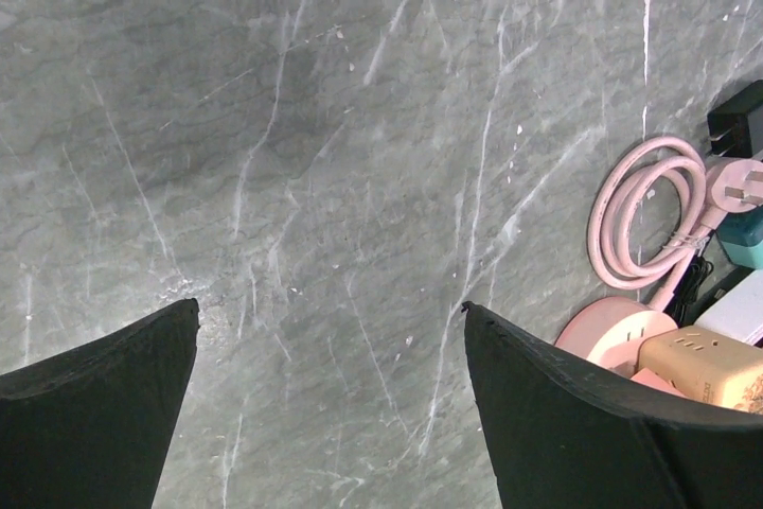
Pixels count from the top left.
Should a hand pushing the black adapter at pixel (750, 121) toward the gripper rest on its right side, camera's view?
yes
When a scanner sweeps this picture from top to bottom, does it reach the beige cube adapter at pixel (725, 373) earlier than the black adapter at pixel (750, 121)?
no
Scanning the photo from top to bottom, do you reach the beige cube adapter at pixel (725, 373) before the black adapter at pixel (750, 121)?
no
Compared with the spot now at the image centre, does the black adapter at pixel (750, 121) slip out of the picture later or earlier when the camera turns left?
earlier
